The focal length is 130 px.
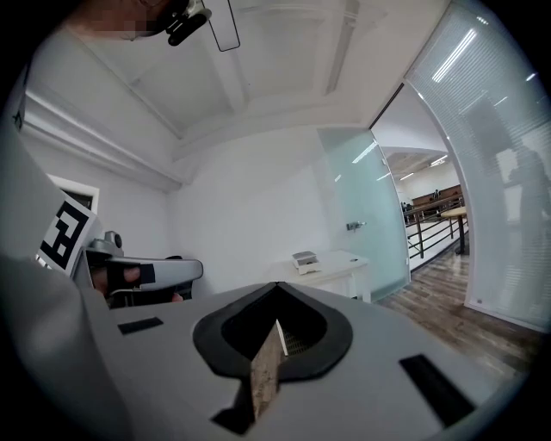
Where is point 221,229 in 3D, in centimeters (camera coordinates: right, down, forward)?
(-69.2, 11.8, 152.7)

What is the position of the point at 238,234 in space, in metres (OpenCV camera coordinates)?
(-0.464, 0.176, 1.509)

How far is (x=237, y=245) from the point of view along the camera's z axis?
1.499 metres

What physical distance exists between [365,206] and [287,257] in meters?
1.120

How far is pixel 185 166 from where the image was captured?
1.647 m

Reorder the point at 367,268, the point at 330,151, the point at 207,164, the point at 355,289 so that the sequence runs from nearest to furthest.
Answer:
the point at 367,268 < the point at 355,289 < the point at 330,151 < the point at 207,164

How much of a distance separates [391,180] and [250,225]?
1.958m

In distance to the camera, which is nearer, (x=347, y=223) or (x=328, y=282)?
(x=328, y=282)

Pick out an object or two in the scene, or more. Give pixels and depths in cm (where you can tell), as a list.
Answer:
- shallow white tray (304,260): 108.3 cm
- glass door (361,215)

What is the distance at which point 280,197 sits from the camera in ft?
4.978

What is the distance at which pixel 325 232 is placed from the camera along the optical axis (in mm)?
1451

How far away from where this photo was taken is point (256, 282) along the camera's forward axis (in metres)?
1.448

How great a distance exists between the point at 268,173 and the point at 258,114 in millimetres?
1201

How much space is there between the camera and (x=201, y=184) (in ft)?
5.242

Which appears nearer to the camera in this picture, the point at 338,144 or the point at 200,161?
the point at 338,144

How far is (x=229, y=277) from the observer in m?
1.471

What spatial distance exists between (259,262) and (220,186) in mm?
1072

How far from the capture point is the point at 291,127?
159.5 cm
